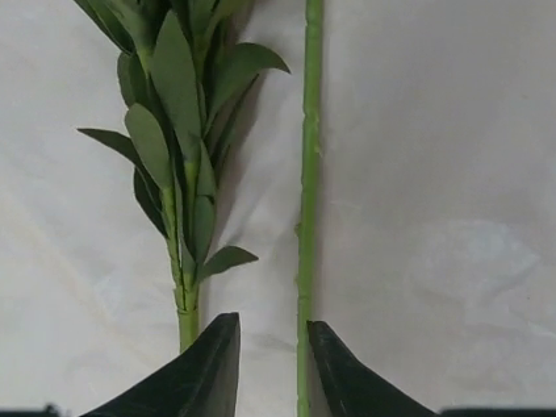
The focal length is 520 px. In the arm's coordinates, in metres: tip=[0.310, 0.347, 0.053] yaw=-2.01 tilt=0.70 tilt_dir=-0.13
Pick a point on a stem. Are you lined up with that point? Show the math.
Stem: pixel (317, 58)
Where the gripper would land, going straight down: (294, 300)
Error right in the image ≈ 0.007 m
Error up in the image ≈ 0.079 m
Image right, in the arm's axes = (cos(yaw), sin(yaw)) = (cos(-2.01), sin(-2.01)) = (-0.425, -0.905)
Image up, in the arm's axes = (-sin(yaw), cos(yaw)) = (0.905, -0.425)
Move = error right · image right + error up · image up = 0.007 · (-0.425, -0.905) + 0.079 · (0.905, -0.425) = (0.069, -0.040) m
Target = tip + move = (0.310, 0.347) + (0.069, -0.040) = (0.379, 0.307) m
Length of the move = √(0.069² + (-0.040)²) = 0.080 m
Lined up (within 0.02 m)? 0.080 ≥ 0.02, so no
